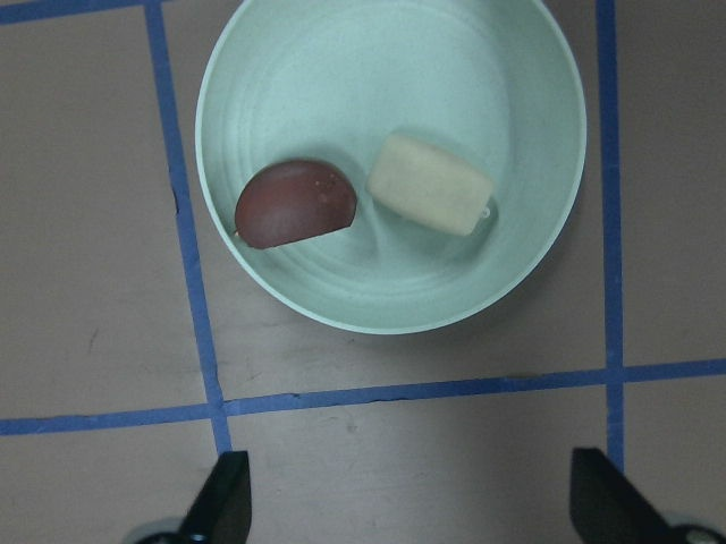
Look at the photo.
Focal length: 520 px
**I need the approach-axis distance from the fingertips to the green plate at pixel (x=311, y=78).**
0.139 m from the fingertips.

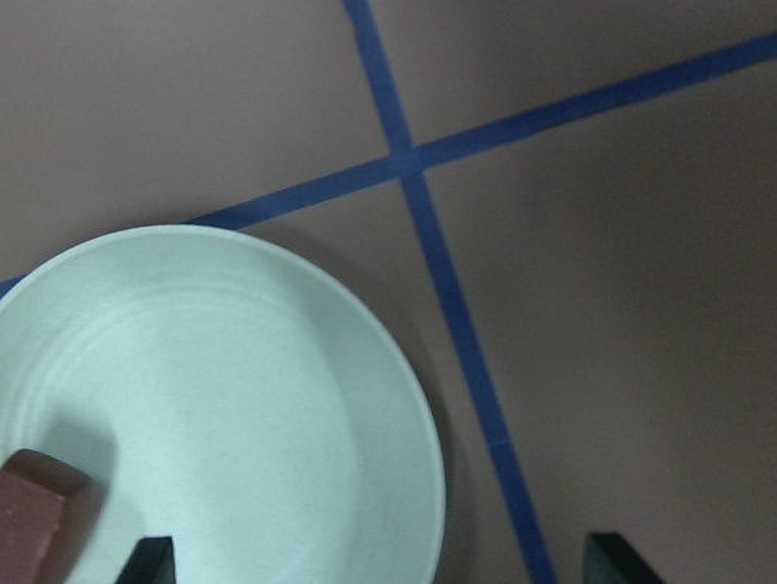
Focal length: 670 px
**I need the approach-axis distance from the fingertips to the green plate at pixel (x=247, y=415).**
0.113 m from the fingertips.

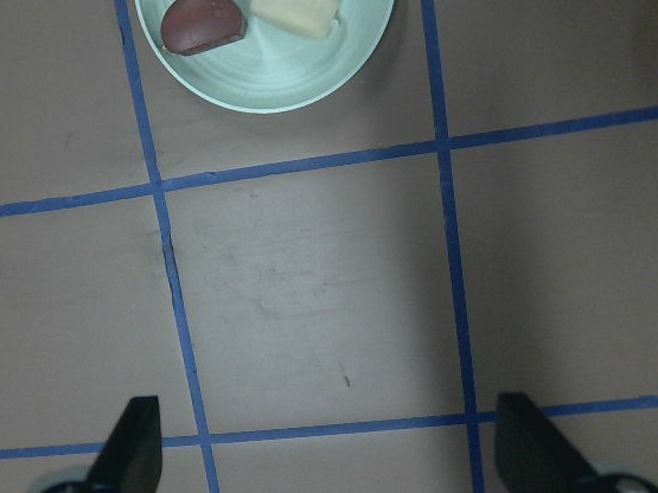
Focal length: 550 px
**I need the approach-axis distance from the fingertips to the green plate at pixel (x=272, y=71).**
0.295 m from the fingertips.

